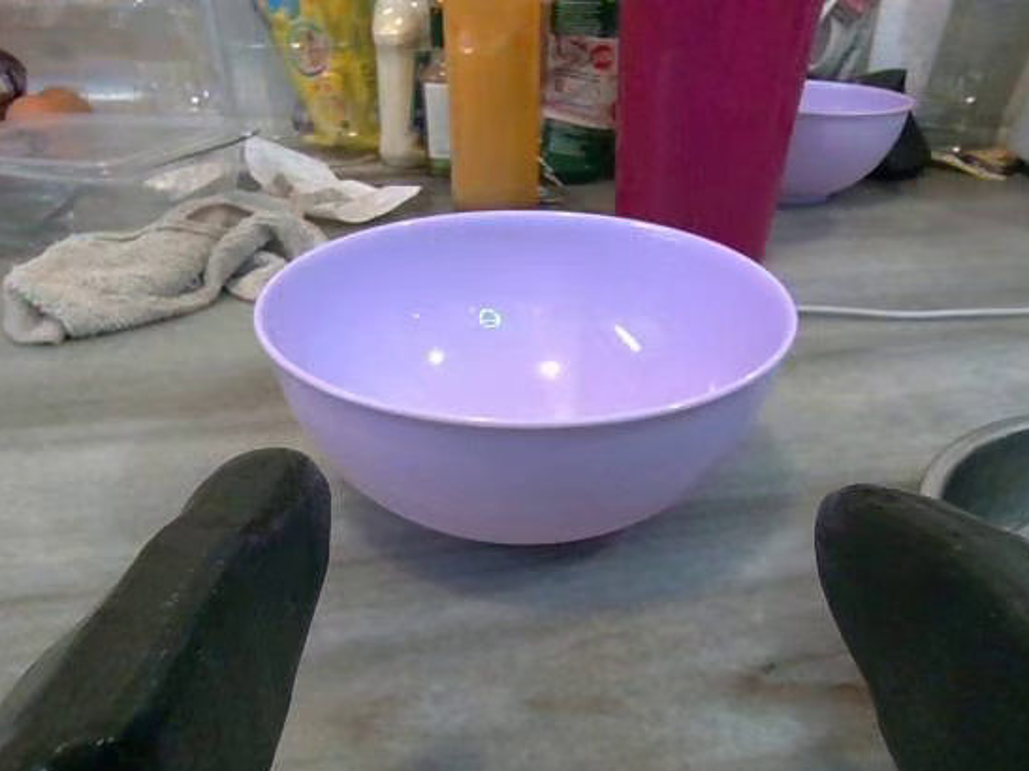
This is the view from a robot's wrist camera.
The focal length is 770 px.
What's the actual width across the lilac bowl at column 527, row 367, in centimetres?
10.5 centimetres

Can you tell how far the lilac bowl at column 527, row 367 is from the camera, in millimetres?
247 millimetres

